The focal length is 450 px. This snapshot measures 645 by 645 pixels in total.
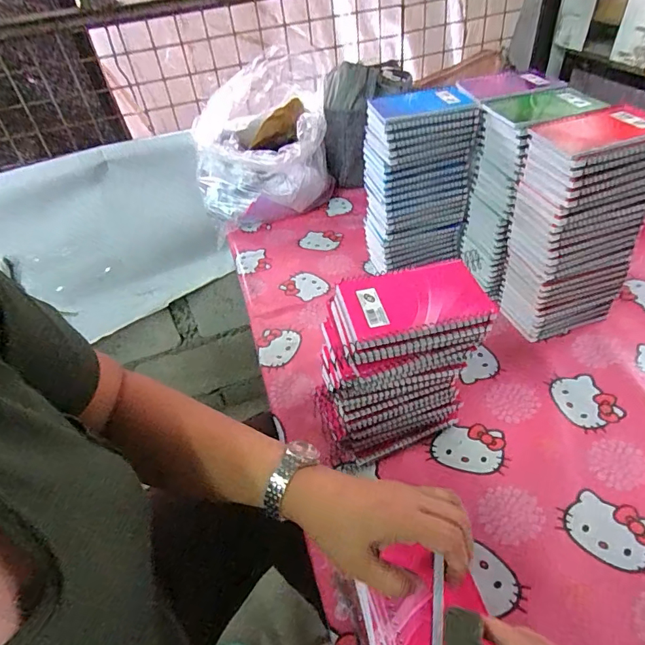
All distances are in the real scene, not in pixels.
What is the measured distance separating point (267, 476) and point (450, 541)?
147 millimetres

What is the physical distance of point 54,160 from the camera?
95.7 centimetres

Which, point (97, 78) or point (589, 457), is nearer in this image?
point (589, 457)

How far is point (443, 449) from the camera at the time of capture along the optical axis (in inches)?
21.66

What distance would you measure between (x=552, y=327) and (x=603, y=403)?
0.400 ft

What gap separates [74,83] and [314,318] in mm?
712

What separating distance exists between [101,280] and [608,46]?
136.5 centimetres

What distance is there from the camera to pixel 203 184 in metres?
0.966

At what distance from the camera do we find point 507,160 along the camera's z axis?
0.601m

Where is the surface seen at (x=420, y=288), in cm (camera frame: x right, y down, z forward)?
(9.6, -3.4, 44.2)

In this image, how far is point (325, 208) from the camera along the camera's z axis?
1008 mm

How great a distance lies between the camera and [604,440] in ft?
1.778

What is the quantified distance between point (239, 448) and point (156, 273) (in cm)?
87.3

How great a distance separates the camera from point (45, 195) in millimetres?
995

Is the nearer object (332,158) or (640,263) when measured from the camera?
(640,263)

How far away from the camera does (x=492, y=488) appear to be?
1.666 feet

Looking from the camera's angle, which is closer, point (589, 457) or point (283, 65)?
point (589, 457)

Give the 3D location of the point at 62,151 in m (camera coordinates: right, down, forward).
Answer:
(-0.550, -0.362, 0.957)

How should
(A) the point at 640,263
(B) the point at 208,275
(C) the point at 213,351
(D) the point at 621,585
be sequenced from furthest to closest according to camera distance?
(C) the point at 213,351, (B) the point at 208,275, (A) the point at 640,263, (D) the point at 621,585

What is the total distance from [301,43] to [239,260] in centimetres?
50.6

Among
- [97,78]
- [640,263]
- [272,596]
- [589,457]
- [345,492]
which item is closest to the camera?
[345,492]

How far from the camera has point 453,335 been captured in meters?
0.417

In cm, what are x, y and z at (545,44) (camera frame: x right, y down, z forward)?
(58.2, -72.8, 118.4)
